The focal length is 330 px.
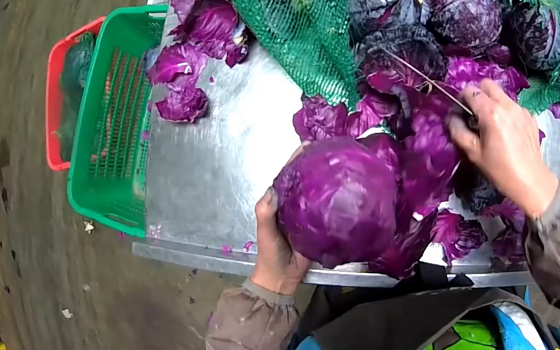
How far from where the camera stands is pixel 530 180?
0.719 ft

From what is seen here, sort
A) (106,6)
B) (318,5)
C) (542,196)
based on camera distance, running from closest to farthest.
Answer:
(542,196) < (318,5) < (106,6)

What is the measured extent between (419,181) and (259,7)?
0.902 ft

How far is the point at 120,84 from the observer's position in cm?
94.5

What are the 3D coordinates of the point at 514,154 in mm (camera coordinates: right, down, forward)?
(196, -15, 227)

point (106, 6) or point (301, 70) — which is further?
point (106, 6)

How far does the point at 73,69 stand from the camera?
1.140 metres

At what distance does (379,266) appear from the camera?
403 mm

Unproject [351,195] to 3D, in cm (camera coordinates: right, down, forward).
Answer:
(5.5, 1.6, 25.3)

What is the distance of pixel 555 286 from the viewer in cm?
21.1

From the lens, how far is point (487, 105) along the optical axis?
0.238 metres

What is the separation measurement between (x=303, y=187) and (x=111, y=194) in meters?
0.879

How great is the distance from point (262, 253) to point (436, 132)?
0.218 metres

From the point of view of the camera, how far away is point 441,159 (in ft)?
1.015

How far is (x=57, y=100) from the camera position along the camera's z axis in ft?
3.907

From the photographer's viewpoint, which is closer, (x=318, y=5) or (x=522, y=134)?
(x=522, y=134)

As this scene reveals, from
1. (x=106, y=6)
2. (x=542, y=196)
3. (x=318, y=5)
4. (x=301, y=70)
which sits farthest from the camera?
(x=106, y=6)

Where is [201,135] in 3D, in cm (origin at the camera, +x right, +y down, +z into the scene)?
(-12.1, -6.0, 49.8)

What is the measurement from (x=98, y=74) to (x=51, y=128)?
0.641m

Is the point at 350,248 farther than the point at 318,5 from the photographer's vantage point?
No

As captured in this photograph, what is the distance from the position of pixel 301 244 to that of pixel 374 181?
8.1 cm

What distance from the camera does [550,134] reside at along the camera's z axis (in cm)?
37.8

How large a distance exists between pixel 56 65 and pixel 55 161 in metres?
0.418
